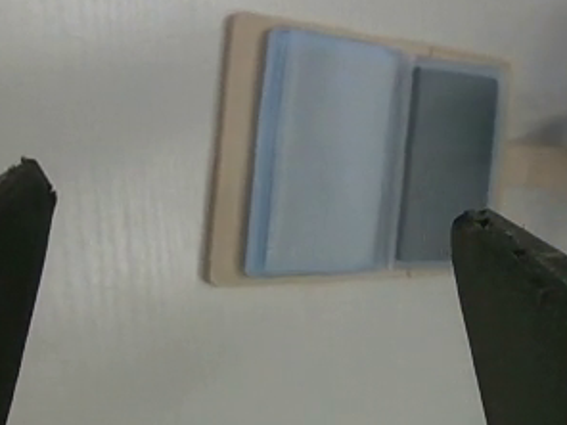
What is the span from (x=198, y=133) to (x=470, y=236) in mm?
153

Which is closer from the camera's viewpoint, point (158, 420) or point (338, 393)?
point (158, 420)

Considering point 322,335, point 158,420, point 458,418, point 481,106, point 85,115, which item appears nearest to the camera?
point 85,115

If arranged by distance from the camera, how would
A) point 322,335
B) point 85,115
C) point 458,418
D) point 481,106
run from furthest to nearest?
point 458,418
point 481,106
point 322,335
point 85,115

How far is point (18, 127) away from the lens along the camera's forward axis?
0.238 m

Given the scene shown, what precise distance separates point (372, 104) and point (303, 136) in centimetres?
3.7

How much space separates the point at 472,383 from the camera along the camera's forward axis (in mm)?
383

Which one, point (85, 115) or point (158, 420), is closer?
point (85, 115)

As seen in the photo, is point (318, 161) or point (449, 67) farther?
point (449, 67)

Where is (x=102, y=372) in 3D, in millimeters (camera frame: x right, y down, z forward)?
(-63, 55, 269)

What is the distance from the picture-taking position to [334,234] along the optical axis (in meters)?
0.309

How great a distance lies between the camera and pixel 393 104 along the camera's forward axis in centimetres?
31.7

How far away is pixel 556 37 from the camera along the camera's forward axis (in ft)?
1.256

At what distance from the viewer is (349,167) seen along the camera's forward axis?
0.307m

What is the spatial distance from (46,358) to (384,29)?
187 mm

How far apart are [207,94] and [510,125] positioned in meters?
0.171

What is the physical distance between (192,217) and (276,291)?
2.04 inches

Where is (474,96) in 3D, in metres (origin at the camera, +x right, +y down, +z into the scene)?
(0.089, -0.055, 0.348)

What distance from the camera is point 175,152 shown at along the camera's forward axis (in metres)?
0.271

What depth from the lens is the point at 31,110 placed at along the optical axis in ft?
0.787

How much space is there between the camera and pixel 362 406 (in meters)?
0.343

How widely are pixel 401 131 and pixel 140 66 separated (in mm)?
119

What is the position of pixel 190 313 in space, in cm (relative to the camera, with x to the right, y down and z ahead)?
(-3.5, 3.7, 28.6)
